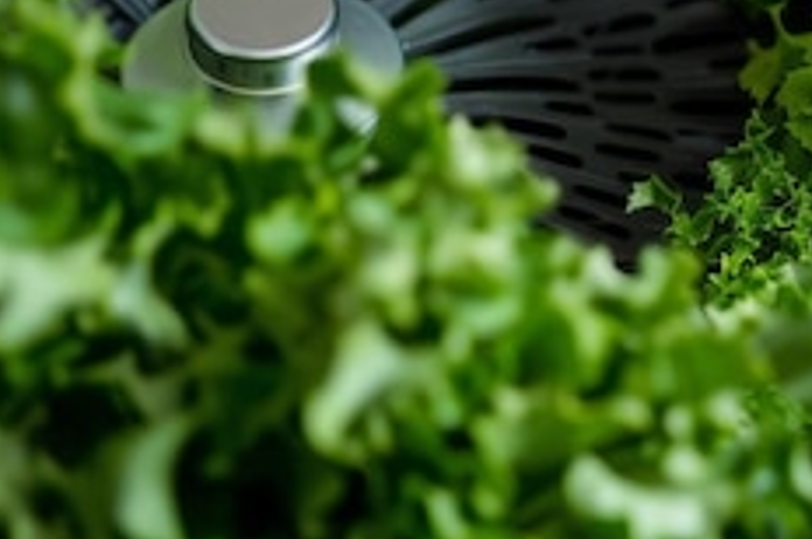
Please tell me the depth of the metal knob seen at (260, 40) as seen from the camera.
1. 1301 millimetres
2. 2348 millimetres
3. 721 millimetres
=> 3
